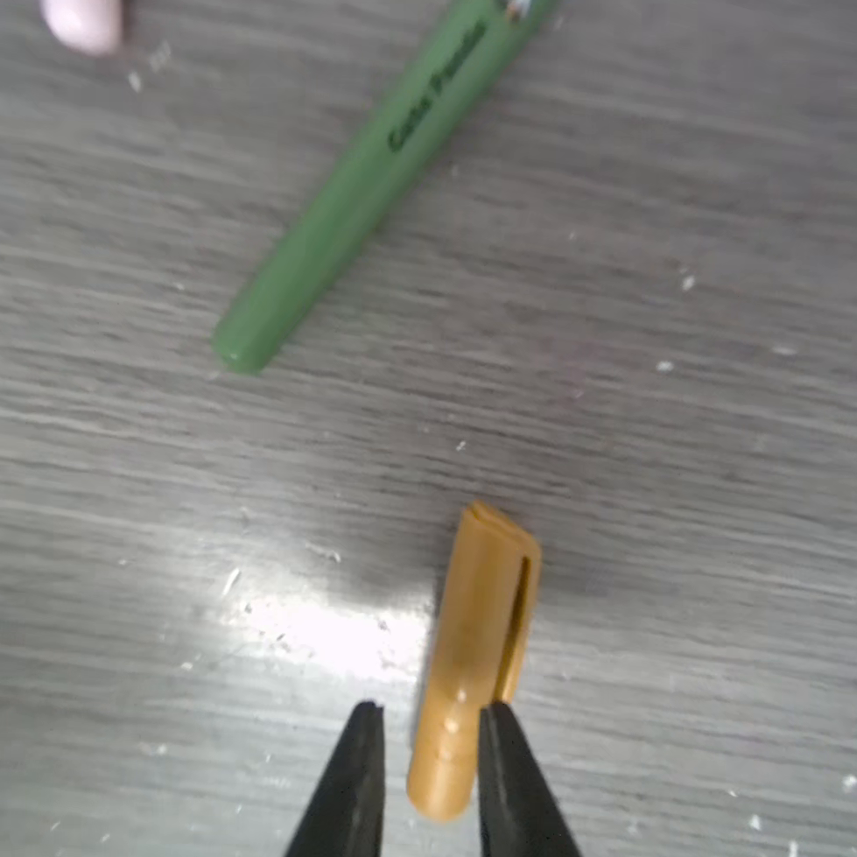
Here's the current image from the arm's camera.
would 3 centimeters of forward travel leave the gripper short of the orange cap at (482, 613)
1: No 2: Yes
1
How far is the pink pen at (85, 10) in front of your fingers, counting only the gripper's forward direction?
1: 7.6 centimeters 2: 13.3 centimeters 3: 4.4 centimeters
3
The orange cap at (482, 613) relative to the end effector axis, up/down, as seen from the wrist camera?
0.8 centimeters up
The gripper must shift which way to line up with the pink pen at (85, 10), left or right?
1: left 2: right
1
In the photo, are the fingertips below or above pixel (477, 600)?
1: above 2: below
2
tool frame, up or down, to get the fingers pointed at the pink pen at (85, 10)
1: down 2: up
2
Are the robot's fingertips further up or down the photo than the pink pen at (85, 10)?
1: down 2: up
1
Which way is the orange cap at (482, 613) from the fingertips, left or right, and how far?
0.6 centimeters to the right
